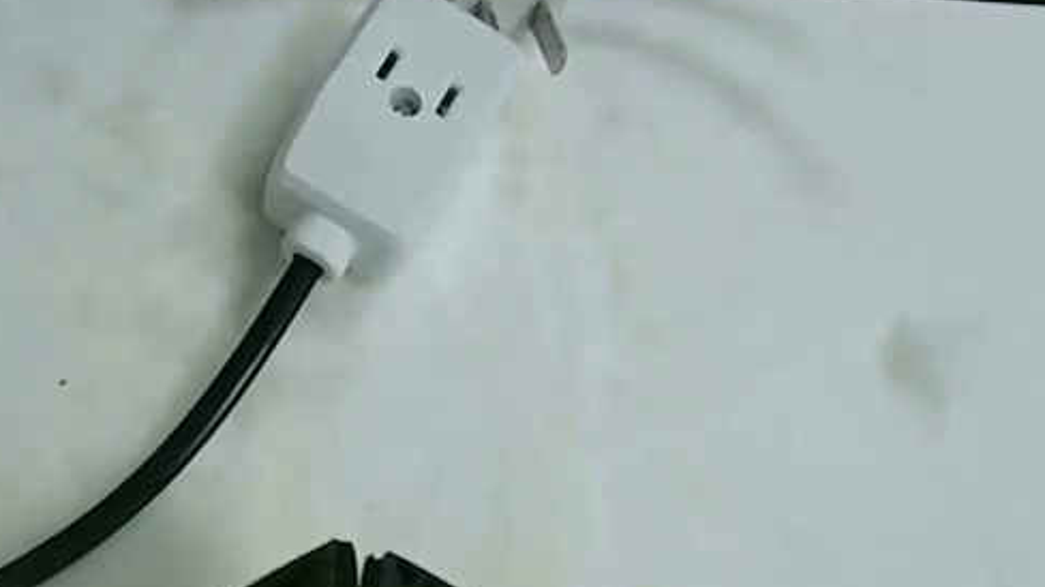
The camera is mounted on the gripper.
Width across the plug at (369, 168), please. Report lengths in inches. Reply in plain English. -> It measures about 1.1 inches.
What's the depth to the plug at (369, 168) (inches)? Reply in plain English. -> Somewhere near 6.3 inches.
